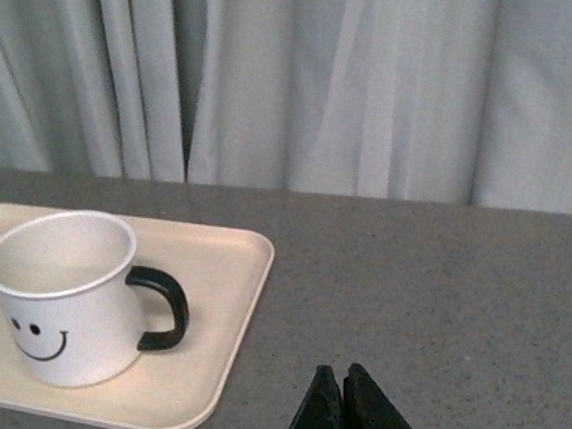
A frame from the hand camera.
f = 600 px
How much distance separates the camera from the spot at (58, 33)?
A) 0.593 meters B) 1.145 meters
Answer:
A) 0.593 meters
Distance, the spot at (284, 44) to the spot at (321, 88)?
A) 0.031 meters B) 0.054 meters
Answer:
B) 0.054 meters
I'm trying to figure out if the spot at (372, 82) or the spot at (44, 301) is closer to the camera. Which?
A) the spot at (372, 82) B) the spot at (44, 301)
Answer:
B) the spot at (44, 301)
the depth at the spot at (550, 356)?
A) 0.712 meters B) 0.419 meters
Answer:
B) 0.419 meters
How much distance lies between the spot at (550, 356) and the spot at (372, 82), point to point?
A) 0.086 meters B) 0.154 meters C) 0.275 meters
Answer:
C) 0.275 meters
